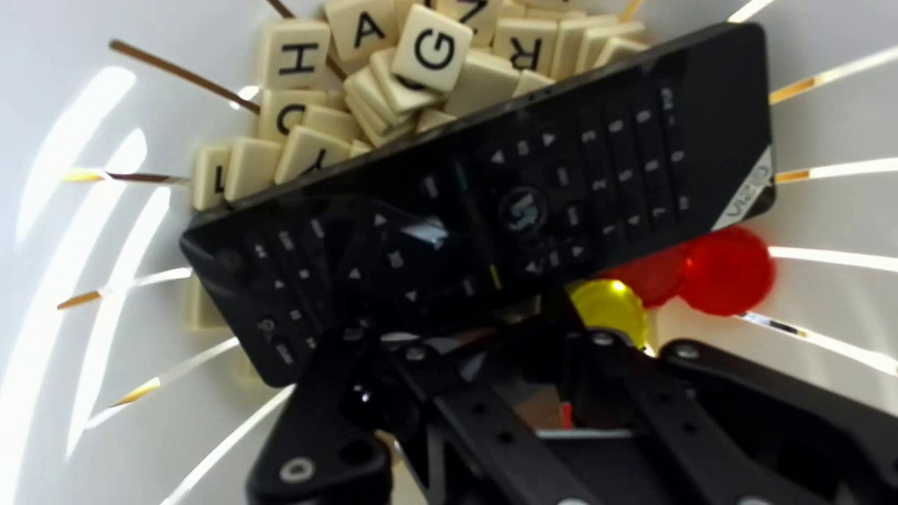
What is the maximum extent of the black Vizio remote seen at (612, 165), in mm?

158 millimeters

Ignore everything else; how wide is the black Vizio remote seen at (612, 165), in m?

0.054 meters

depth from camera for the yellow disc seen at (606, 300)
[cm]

16.3 centimeters

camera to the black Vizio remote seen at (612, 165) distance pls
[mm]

139 millimeters

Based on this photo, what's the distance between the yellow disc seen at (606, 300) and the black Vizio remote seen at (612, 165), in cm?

4.6 centimeters

